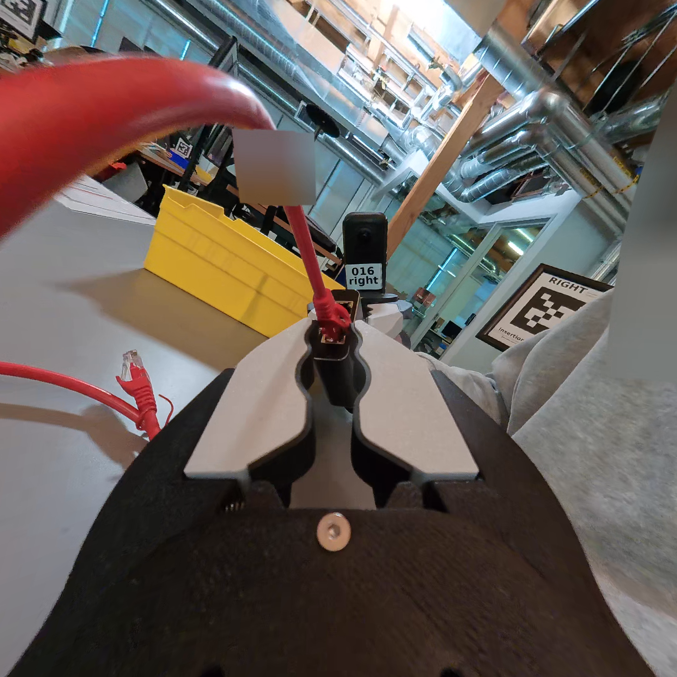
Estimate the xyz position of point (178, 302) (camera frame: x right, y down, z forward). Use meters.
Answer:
(-0.186, -0.042, 0.331)

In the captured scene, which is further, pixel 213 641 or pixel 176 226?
pixel 176 226

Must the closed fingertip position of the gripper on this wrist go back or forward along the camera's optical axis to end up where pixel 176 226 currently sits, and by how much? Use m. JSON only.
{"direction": "forward", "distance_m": 0.189}

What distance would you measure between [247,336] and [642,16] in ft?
11.89

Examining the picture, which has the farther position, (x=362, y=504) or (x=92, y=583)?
(x=362, y=504)

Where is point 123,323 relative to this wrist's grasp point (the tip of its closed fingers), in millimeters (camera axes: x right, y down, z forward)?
(-179, -3, 94)

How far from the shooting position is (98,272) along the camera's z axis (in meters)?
0.28

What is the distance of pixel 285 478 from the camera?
0.233ft

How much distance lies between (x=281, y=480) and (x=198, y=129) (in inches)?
52.02

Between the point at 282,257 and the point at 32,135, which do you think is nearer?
the point at 32,135

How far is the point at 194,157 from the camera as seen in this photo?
3.349 ft

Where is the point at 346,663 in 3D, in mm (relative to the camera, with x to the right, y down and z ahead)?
(1, 43, 37)

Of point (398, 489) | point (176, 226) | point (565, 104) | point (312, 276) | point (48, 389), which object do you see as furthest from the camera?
point (565, 104)

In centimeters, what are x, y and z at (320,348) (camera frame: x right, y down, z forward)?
(-0.9, 0.5, 14.1)

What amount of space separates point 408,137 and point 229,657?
4.77m

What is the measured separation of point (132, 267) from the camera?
1.107ft

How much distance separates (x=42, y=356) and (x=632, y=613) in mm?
387

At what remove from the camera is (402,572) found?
45 millimetres

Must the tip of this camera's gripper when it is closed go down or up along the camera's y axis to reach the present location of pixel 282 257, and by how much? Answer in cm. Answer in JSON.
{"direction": "up", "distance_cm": 14.7}

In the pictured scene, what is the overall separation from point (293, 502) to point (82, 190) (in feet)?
1.99

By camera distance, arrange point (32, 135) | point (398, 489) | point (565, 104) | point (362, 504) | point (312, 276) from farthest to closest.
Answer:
point (565, 104) → point (362, 504) → point (312, 276) → point (398, 489) → point (32, 135)

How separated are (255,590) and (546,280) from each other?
105.7cm

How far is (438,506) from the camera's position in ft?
0.20

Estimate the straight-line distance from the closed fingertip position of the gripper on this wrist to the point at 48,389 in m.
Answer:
0.16

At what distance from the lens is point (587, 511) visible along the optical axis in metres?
0.22

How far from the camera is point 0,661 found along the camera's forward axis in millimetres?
79

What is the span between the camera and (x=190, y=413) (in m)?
0.08
